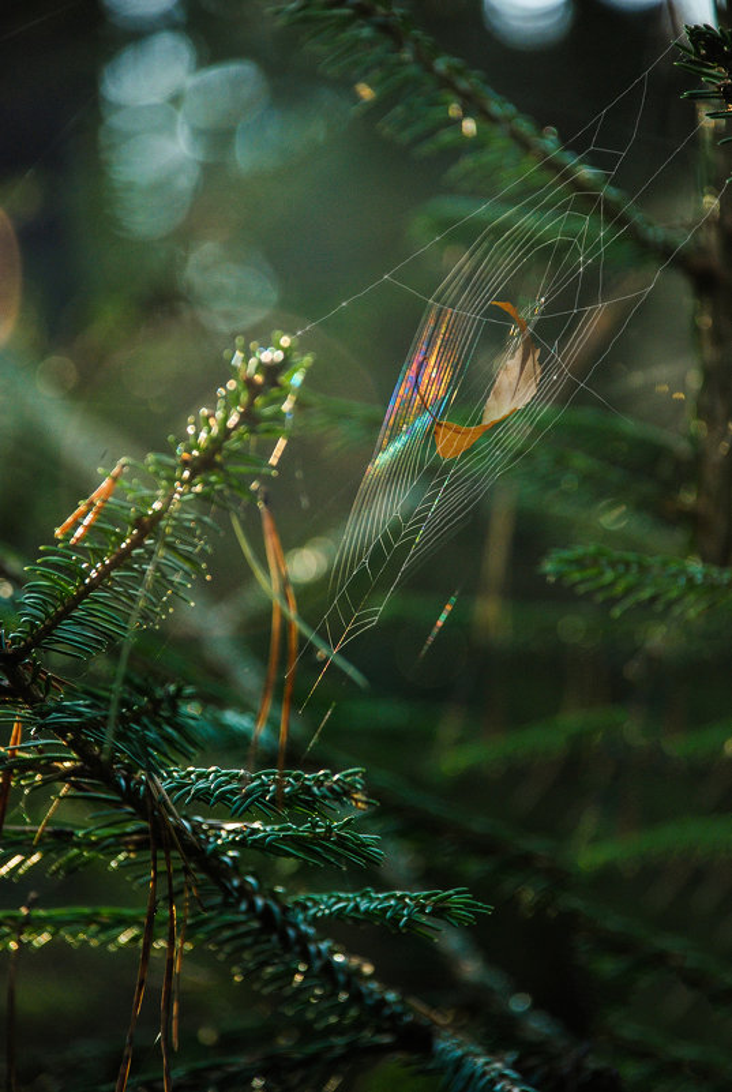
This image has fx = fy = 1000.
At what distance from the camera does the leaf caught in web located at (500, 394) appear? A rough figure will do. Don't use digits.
Two hundred thirty-nine millimetres.
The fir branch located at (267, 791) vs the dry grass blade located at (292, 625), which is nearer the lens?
The fir branch.
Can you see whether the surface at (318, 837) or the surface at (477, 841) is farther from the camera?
The surface at (477, 841).
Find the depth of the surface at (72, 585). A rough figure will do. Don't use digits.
One hundred ninety-seven millimetres.
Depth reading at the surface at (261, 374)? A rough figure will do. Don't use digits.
One hundred ninety-nine millimetres.
